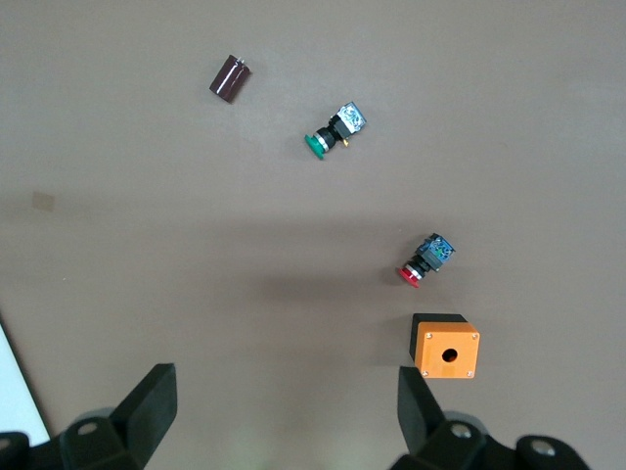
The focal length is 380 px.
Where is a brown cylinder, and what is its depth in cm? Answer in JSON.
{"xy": [233, 73], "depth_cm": 47.6}
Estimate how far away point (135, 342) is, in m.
0.58
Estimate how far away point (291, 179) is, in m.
0.53
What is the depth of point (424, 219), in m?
0.55
